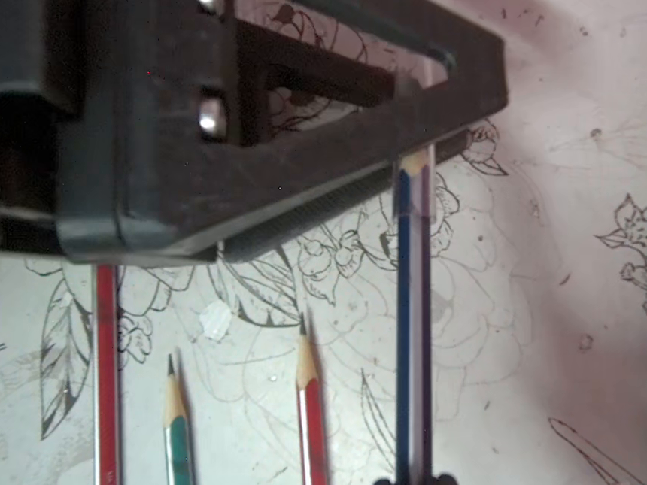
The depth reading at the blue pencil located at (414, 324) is 10 cm.
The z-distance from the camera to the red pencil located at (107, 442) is 19 cm.
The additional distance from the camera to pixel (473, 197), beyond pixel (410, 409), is 5 cm.
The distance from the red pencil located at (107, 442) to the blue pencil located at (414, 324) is 13 cm.
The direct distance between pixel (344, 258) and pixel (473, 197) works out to 4 cm.
